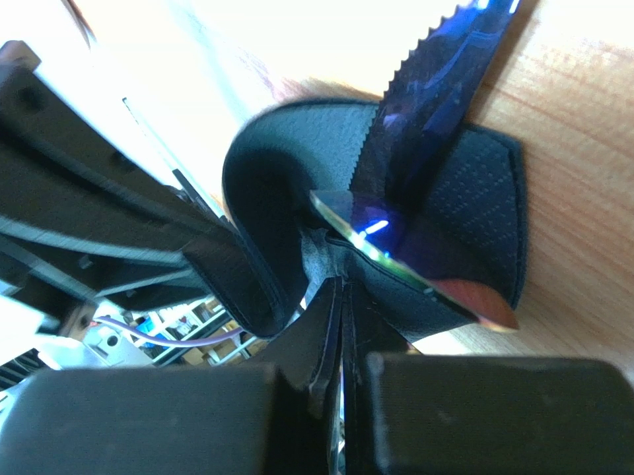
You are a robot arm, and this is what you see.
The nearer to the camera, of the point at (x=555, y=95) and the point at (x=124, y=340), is the point at (x=555, y=95).
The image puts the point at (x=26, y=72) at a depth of 5 inches.
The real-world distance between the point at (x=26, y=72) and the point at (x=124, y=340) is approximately 43 inches.
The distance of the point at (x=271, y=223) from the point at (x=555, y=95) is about 4 inches.
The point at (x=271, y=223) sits 6 inches from the camera.
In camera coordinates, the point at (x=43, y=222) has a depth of 5 inches.
